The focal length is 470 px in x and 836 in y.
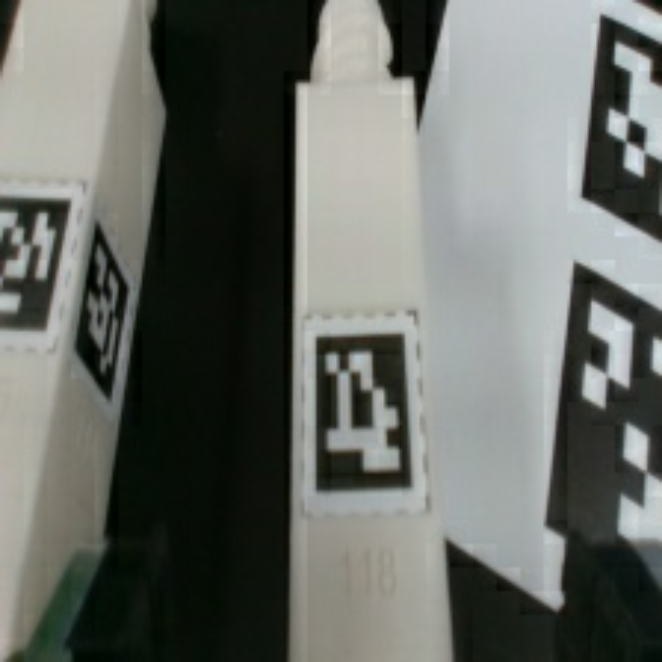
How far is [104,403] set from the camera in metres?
0.122

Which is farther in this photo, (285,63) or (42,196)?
(285,63)

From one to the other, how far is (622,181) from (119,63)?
0.151m

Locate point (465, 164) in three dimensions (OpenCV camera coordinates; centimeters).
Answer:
(4.2, -2.9, 15.1)

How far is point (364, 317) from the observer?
4.13 inches

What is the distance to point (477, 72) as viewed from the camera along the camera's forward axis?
0.528 feet

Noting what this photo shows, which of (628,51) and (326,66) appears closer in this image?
(326,66)

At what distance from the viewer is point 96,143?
0.384 feet

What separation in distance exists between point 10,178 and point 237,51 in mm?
76

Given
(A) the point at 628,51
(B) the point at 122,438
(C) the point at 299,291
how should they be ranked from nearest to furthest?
(C) the point at 299,291 → (B) the point at 122,438 → (A) the point at 628,51

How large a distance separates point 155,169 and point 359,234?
0.075 meters

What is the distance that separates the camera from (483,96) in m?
0.158

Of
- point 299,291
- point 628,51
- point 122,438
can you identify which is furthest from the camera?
point 628,51

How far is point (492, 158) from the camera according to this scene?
5.96 inches

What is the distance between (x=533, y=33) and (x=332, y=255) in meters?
0.102

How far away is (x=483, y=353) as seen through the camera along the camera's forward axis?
13.4cm

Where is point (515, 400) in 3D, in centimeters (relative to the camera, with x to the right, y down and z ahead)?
(5.0, 1.2, 13.0)

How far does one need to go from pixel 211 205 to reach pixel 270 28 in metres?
0.046

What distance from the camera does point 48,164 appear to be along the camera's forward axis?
115mm

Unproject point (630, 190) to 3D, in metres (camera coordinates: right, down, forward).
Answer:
(0.093, -0.024, 0.148)

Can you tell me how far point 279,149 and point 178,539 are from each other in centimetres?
7.5

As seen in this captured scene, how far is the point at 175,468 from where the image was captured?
12.6 cm
